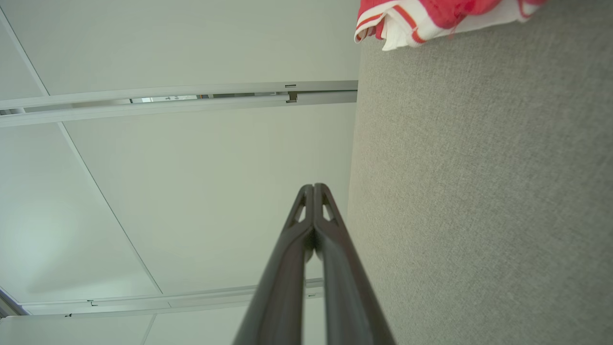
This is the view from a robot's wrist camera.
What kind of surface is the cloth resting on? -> A grey-beige textured surface
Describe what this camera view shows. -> A gripper with its two dark fingers together points over a plain grey-beige textured surface. A crumpled red and white cloth lies at the top of the view. On the left are large pale panels separated by light-coloured frames.
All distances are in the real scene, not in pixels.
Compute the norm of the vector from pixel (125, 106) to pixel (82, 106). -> Just about 133 millimetres.
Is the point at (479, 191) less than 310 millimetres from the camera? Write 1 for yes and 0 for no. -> 1
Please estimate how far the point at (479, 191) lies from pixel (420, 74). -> Approximately 118 millimetres.
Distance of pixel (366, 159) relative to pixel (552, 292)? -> My estimate is 279 millimetres.
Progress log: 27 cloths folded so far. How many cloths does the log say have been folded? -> 27 cloths
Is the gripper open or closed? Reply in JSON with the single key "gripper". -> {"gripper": "closed"}
